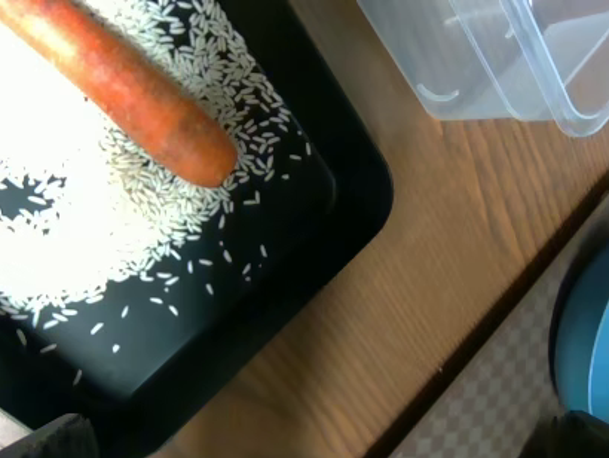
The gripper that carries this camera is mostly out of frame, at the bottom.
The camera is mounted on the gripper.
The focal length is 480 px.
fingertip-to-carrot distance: 0.162 meters.
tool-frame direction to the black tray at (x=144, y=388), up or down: Down.
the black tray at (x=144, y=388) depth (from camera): 0.234 meters.
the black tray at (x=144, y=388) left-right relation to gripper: Left.
